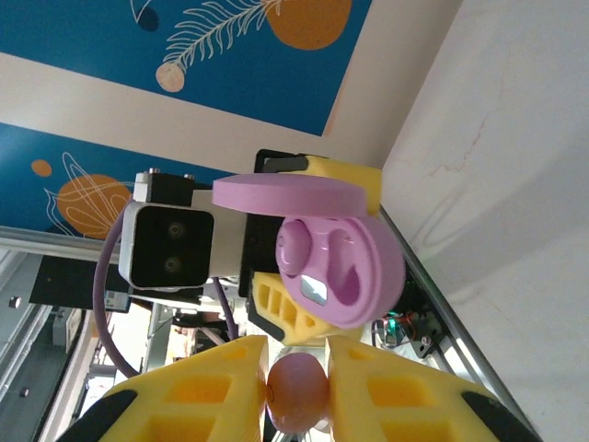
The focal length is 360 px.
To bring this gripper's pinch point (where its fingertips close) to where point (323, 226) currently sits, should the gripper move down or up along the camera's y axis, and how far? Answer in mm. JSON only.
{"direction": "up", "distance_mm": 32}

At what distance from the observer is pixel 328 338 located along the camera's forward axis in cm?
8.7

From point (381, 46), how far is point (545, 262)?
1.560 feet

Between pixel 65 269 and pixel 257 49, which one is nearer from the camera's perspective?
pixel 257 49

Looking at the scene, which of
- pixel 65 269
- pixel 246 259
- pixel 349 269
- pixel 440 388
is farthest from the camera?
pixel 65 269

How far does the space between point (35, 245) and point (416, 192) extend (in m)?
0.78

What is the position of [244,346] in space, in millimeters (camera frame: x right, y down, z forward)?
(-11, 28, 81)

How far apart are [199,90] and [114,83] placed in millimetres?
145

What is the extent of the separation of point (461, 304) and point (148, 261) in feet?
1.42

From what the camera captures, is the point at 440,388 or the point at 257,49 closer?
the point at 440,388

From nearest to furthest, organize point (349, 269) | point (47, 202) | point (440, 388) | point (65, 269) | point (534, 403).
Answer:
point (440, 388) → point (349, 269) → point (534, 403) → point (47, 202) → point (65, 269)

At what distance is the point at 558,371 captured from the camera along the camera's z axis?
0.35 meters

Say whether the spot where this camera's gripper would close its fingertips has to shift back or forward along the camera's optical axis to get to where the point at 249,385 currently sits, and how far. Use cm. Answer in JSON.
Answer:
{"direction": "back", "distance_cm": 2.9}

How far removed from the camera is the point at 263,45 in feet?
2.08

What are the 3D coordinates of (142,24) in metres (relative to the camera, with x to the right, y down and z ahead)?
(-0.248, -0.323, 0.589)

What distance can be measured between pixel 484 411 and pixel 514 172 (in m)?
0.46

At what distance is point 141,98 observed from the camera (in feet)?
2.14

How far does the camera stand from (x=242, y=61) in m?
0.64

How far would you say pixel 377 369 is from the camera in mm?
71

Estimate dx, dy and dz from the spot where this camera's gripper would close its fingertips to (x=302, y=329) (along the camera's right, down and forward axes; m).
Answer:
(0.002, 0.009, 0.049)

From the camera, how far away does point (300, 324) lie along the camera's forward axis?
0.14 m

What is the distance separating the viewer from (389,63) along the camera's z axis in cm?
68.4

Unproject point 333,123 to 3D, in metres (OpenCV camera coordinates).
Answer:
(0.083, -0.197, 0.734)

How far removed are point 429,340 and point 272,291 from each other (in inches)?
16.59

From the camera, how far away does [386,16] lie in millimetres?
638

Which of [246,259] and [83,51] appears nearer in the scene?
[246,259]

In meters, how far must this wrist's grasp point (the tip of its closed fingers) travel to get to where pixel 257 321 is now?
0.09
